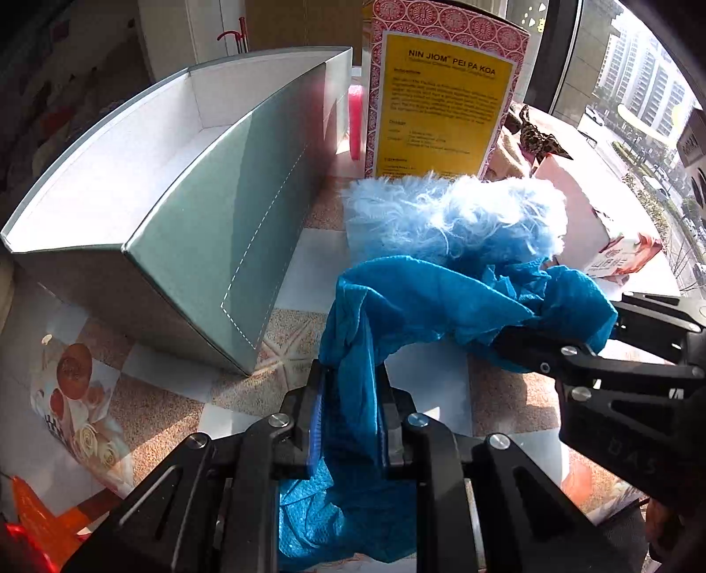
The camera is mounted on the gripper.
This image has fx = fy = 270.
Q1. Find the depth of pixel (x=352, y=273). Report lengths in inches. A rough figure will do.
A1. 4 in.

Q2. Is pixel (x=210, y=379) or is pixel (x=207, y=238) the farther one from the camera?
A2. Pixel (x=210, y=379).

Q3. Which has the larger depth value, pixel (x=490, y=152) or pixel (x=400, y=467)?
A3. Pixel (x=490, y=152).

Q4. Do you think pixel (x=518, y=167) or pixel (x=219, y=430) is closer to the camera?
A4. Pixel (x=219, y=430).

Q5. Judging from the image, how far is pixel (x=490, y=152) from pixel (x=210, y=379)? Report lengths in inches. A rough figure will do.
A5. 8 in.

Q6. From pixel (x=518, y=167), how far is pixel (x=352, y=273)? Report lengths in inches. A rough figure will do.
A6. 8 in.

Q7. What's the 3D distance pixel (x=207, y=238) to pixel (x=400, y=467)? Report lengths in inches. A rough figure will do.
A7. 3 in.

